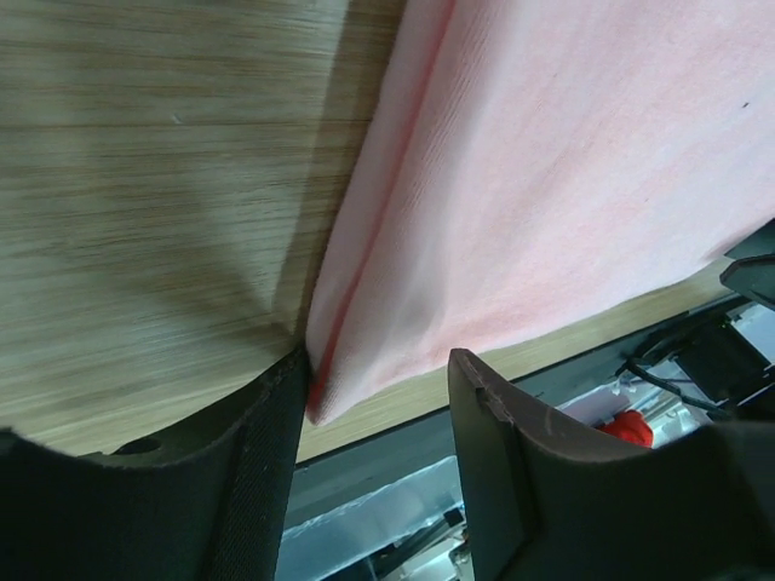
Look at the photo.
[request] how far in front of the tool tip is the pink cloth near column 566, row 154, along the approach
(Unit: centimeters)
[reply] Approx. 1.7 centimeters
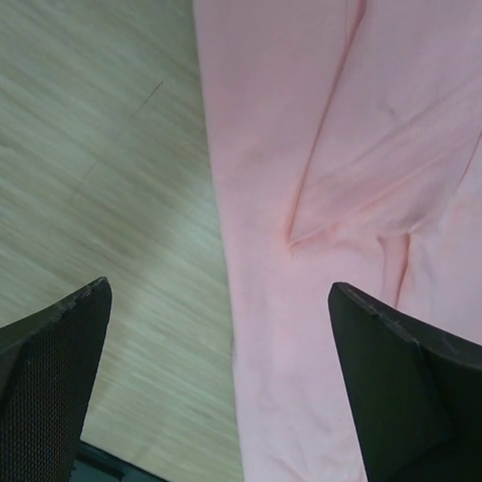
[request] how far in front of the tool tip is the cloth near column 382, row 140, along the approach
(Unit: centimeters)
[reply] Approx. 10.6 centimeters
